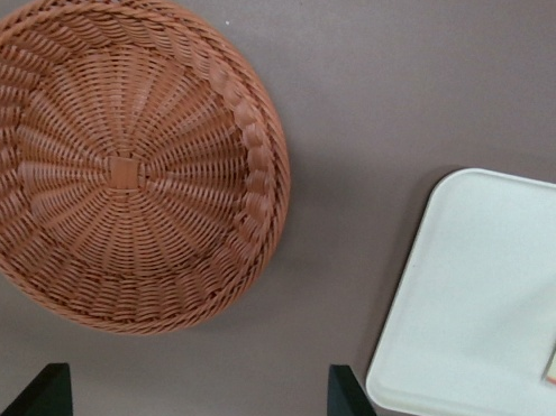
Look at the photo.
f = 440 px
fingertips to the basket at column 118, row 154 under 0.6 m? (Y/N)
Y.
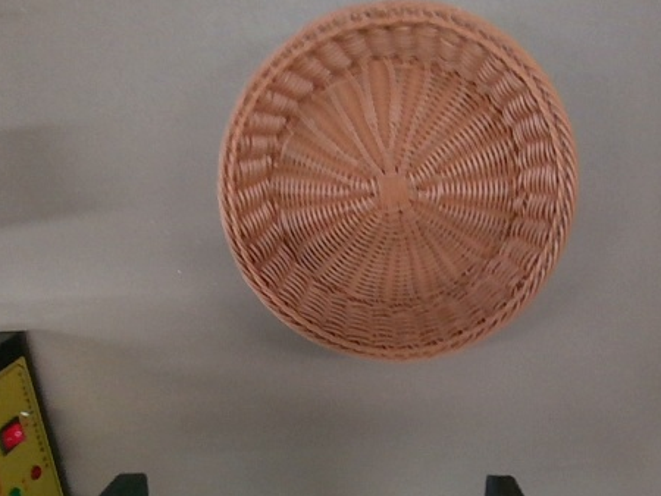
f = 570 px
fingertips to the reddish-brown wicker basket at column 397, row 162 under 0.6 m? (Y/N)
Y.
